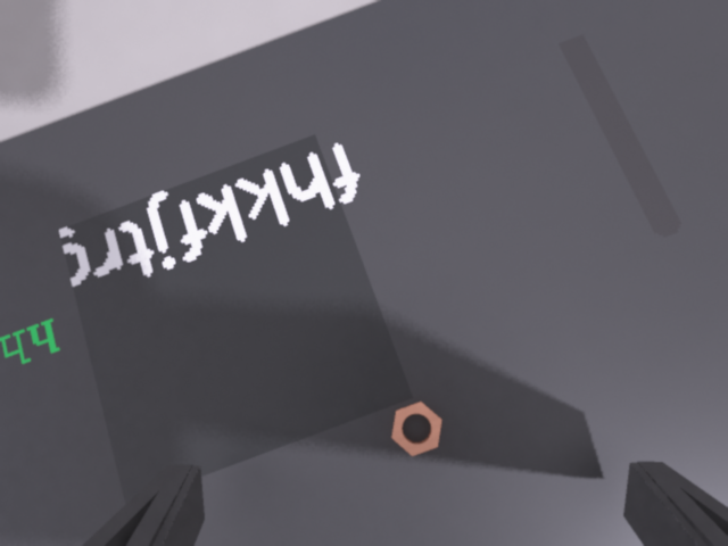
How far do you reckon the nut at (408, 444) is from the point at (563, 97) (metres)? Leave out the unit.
0.089
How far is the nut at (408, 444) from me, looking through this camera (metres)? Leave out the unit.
0.118
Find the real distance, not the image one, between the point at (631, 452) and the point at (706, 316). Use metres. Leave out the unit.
0.034
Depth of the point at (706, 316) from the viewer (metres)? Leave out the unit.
0.124
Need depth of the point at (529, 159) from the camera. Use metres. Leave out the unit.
0.134
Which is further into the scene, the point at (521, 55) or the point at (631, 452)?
point at (521, 55)
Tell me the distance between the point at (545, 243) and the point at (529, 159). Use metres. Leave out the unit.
0.021
